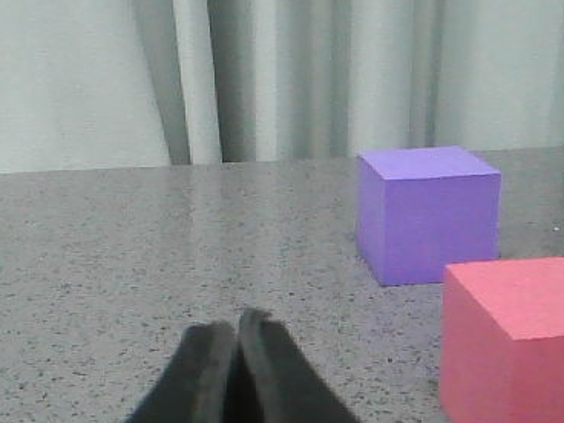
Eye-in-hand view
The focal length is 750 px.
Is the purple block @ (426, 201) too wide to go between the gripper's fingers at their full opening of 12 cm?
No
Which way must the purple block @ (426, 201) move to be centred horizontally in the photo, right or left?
Left
